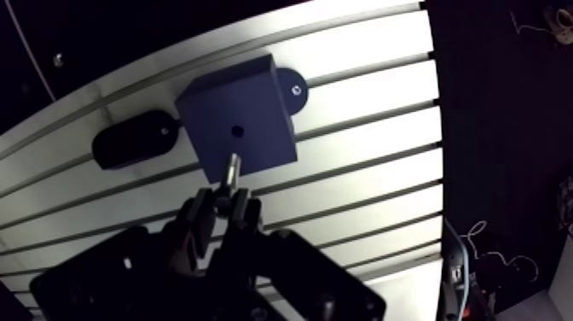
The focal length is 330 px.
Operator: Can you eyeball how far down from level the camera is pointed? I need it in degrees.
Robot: 61°
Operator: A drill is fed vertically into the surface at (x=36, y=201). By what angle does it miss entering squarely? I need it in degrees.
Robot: 0°
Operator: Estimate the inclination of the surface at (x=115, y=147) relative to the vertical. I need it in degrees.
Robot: 82°
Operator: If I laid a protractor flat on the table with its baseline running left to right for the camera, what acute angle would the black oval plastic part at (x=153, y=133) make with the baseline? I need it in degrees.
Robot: 15°
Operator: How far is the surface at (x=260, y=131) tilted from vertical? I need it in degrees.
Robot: 90°
